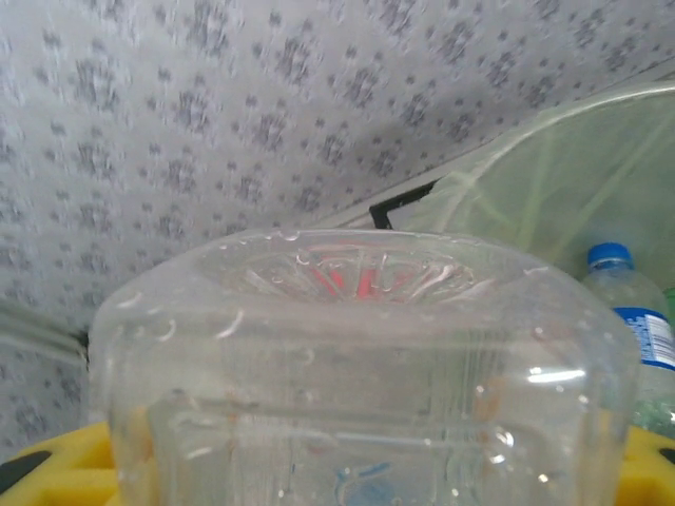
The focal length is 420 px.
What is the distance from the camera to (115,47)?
0.354m

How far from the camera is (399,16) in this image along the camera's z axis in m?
0.414

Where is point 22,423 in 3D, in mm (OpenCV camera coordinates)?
(-411, 218, 526)

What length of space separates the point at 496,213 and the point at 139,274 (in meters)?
0.518

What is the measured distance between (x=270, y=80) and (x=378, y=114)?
0.464 feet

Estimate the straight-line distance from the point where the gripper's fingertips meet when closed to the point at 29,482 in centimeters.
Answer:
5.8

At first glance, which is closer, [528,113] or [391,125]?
[391,125]

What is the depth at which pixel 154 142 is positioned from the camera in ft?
1.430

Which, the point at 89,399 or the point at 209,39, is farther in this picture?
the point at 89,399

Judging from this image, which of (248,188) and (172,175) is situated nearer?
(172,175)

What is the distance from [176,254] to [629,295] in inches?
20.67

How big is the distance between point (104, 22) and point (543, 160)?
1.166ft

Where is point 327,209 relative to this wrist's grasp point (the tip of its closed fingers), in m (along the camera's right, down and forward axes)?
(-0.024, -0.100, 0.516)

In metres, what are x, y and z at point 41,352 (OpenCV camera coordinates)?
(-0.437, 0.144, 0.594)

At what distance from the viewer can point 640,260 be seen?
33.0cm

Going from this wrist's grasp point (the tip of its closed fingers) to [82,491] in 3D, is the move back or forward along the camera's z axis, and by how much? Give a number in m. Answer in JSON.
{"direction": "back", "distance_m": 0.035}

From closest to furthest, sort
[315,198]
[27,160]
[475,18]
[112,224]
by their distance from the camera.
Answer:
[27,160] < [475,18] < [112,224] < [315,198]

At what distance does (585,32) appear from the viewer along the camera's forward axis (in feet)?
1.650

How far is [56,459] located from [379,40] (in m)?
0.452

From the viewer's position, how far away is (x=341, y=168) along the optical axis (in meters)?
0.554

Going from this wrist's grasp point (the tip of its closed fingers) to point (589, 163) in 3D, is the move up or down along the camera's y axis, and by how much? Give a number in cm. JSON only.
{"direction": "up", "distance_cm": 9.1}

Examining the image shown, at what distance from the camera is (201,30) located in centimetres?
36.6

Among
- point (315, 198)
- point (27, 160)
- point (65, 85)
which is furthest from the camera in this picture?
point (315, 198)

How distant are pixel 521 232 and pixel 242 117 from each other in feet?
1.020

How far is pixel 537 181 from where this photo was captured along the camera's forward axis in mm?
255

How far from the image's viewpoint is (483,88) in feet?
1.714

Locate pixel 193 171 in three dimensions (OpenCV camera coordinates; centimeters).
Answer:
(-17.4, -9.6, 48.2)
